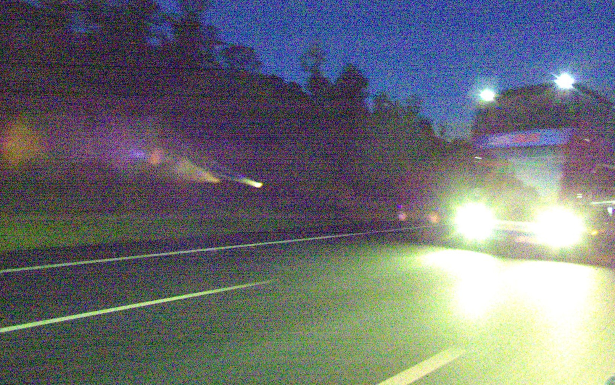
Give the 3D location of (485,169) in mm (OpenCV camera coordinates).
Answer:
(4653, -587, 9758)

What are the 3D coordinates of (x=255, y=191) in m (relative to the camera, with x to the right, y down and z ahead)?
(-2.66, -0.05, 19.62)

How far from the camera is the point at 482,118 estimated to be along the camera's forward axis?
1011 centimetres

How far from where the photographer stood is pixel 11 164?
1503cm

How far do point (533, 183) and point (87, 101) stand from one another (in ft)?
68.1

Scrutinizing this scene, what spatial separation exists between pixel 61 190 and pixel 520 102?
1579 centimetres

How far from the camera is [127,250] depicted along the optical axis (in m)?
9.63

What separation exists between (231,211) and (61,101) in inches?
531

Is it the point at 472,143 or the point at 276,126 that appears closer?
the point at 472,143

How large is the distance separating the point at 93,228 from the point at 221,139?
44.8ft

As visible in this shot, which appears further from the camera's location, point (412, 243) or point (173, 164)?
point (173, 164)

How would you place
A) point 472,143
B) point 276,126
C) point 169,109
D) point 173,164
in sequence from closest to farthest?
point 472,143
point 173,164
point 169,109
point 276,126

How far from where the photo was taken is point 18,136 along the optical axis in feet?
57.3

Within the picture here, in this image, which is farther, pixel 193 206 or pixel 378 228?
pixel 193 206

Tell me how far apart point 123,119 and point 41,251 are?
47.9 feet

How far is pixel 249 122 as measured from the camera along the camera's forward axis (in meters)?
25.2

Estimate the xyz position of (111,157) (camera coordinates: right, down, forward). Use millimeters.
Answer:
(-9068, -1546, 17826)

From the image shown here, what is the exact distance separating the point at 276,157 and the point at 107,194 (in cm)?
1202

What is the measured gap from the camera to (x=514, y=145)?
901 centimetres

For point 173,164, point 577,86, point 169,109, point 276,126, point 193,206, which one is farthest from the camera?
point 276,126

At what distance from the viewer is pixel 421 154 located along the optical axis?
1450 inches

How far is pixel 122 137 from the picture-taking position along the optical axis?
2007cm

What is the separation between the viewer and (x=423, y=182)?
29.7 metres
